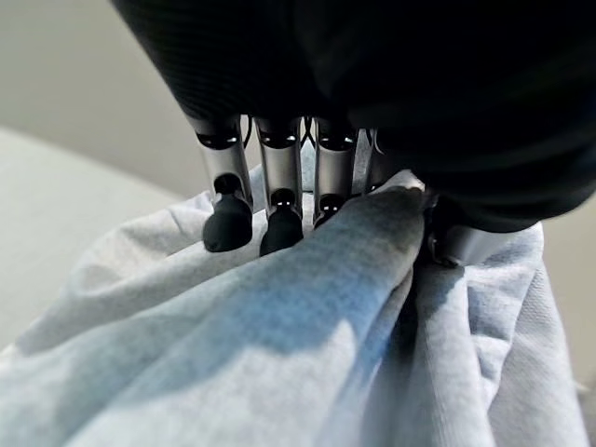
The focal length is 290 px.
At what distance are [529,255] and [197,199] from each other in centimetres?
17.2

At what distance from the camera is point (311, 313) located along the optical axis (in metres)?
0.070

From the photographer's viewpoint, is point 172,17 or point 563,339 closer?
point 172,17

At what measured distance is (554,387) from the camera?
0.355 ft

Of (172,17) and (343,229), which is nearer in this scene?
(172,17)

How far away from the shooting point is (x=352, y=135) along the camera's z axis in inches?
4.41

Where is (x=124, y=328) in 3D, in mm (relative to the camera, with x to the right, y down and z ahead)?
(-46, 23, 75)

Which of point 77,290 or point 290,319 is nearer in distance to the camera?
point 290,319

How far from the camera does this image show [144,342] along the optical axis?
7.2 cm

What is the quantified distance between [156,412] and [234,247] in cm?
8.0

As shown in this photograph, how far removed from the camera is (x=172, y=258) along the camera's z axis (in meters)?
0.145

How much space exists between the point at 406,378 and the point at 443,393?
14 mm

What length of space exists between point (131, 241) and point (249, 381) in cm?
13.1

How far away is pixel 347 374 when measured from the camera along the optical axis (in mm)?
68

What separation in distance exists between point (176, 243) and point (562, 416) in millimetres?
183

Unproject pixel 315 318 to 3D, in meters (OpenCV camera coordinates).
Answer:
(0.003, 0.019, 0.070)

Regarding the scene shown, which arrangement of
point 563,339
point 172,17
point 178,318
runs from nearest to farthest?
1. point 172,17
2. point 178,318
3. point 563,339

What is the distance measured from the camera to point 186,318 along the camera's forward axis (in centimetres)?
7.5

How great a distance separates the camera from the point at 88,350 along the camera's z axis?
71 mm

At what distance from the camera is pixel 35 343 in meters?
0.127

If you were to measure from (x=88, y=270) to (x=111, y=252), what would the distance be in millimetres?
13

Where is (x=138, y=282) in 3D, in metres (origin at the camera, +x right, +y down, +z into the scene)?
(-0.077, 0.020, 0.136)

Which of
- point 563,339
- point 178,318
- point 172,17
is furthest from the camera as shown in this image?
point 563,339
